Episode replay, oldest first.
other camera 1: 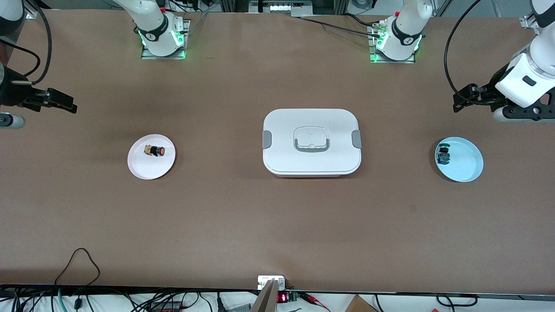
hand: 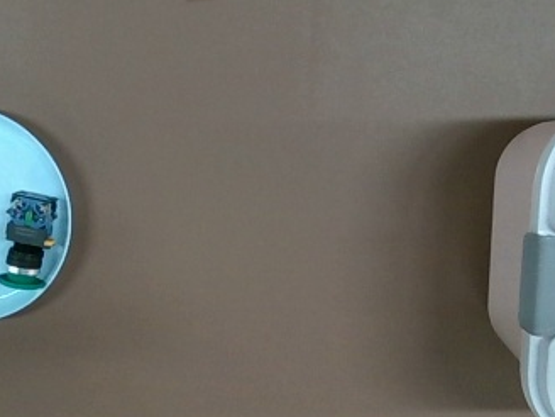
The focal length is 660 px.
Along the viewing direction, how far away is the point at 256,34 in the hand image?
53.8 centimeters
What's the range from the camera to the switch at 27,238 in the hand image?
51.6 centimeters
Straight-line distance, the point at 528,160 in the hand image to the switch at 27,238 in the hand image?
37.8 centimeters
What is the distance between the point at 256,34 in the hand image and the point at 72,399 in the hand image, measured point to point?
35.7 centimeters
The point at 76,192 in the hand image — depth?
54.6 centimeters
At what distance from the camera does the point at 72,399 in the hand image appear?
57.3 centimeters
